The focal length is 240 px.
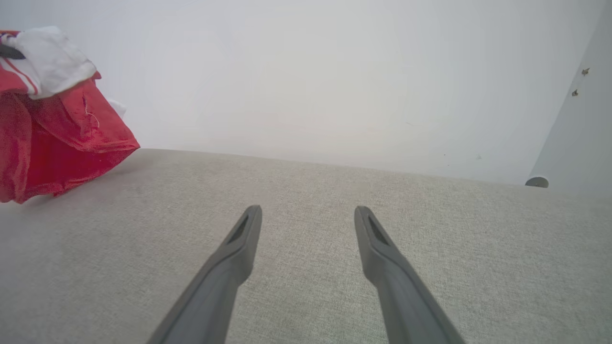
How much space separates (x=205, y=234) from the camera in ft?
0.813

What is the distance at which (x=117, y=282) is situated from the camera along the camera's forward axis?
0.679 ft

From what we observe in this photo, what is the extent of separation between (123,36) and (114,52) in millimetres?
66

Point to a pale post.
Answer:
(573, 124)

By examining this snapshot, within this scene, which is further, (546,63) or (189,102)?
(189,102)

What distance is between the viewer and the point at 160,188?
0.344 m

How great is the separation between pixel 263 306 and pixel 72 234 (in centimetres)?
25.8

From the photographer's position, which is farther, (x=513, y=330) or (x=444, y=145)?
(x=444, y=145)

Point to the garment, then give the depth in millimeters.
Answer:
[58, 139], 319 millimeters

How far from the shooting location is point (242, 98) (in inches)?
22.31

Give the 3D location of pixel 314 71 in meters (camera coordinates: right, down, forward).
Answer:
(0.019, -0.205, 0.485)

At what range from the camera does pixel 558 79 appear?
36.8cm

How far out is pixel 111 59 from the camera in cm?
62.5

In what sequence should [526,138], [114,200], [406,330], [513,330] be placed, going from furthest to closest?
[526,138], [114,200], [513,330], [406,330]

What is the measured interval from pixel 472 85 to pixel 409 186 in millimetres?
260

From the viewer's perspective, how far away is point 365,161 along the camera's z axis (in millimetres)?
554

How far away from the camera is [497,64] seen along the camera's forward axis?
1.264ft

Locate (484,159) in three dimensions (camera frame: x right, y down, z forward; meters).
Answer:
(0.361, -0.024, 0.469)

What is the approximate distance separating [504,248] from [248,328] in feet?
0.745
